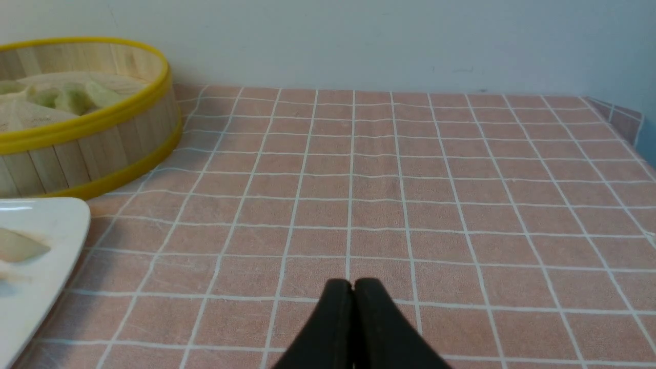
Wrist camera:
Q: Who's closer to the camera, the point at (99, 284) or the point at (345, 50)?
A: the point at (99, 284)
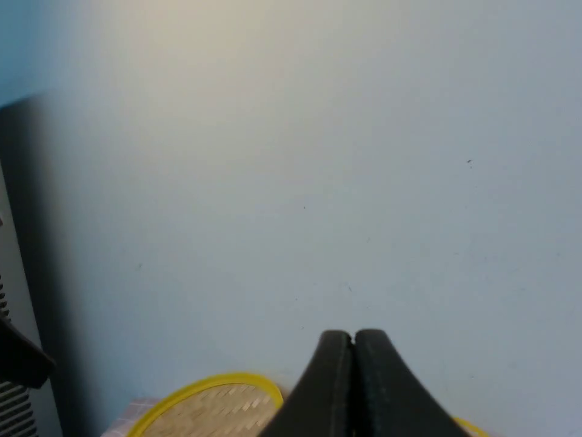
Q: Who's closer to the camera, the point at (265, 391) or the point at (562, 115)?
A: the point at (562, 115)
